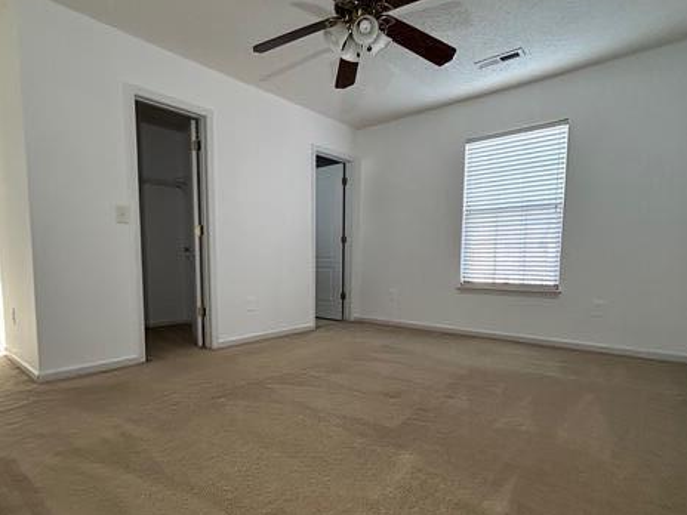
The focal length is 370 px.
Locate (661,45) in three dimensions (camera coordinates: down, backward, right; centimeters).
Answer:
(-176, -369, 265)

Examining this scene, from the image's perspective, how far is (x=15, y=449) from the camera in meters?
1.52

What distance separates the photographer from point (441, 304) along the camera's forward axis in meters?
4.77

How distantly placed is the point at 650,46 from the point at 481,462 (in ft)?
12.8

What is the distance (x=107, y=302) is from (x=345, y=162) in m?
3.74

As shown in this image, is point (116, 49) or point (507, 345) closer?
point (116, 49)

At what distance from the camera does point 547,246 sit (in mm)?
4153

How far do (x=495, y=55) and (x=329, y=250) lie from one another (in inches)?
121

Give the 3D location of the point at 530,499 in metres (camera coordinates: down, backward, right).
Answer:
(0.91, -1.39, 0.69)

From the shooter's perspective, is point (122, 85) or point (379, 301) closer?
point (122, 85)

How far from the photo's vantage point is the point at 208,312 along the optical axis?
360 cm

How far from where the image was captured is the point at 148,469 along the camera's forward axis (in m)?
1.42

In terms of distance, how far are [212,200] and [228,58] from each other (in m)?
1.25

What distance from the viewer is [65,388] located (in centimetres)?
231

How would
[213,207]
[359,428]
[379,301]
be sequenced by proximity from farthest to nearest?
[379,301]
[213,207]
[359,428]

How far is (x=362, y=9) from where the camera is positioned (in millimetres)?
2402

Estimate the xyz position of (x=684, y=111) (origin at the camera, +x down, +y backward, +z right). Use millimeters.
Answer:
(-1178, -3603, 2815)

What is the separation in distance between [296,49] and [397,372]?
9.23ft

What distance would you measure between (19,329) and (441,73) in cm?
439

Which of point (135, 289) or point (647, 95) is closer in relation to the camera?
point (135, 289)

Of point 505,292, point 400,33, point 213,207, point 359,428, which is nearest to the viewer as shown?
point 359,428

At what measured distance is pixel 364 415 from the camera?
6.86ft

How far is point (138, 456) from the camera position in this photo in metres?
1.51
